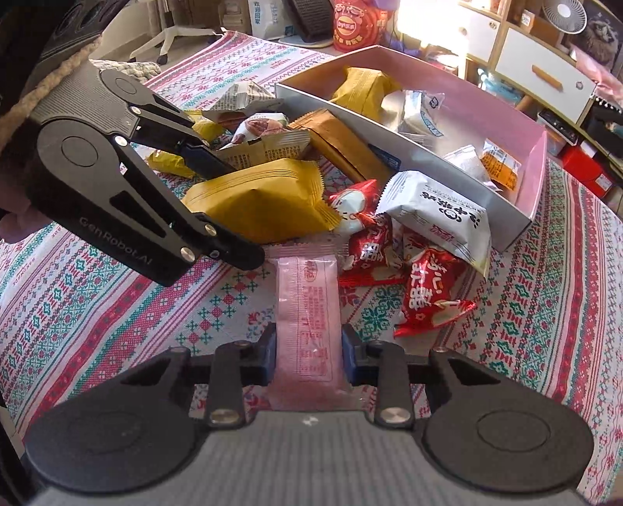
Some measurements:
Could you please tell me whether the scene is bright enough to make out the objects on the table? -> Yes, the objects on the table are lit well enough to see clearly.
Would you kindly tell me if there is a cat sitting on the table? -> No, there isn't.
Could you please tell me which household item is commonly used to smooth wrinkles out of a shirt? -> A clothes iron
If I'm looking through this camera, how far away is the red candy packets @ <425, 288>? Give it in inches. Format: JSON -> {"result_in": 6.0}
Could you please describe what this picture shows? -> Black grippers are positioned over a patterned tablecloth with small wrapped packets in assorted colours and an open box, with furniture in the background.
How much extra distance from the camera does point <384, 184> have compared with the pink wafer packet @ <308, 311>? Give it in inches. Format: JSON -> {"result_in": 3.1}
What is the distance between the camera and point <402, 160>? Give it in inches. Format: JSON -> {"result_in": 8.1}
Q: distance between the pink wafer packet @ <308, 311> and the red candy packets @ <425, 288>? Give it in inches. Format: JSON -> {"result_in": 2.7}
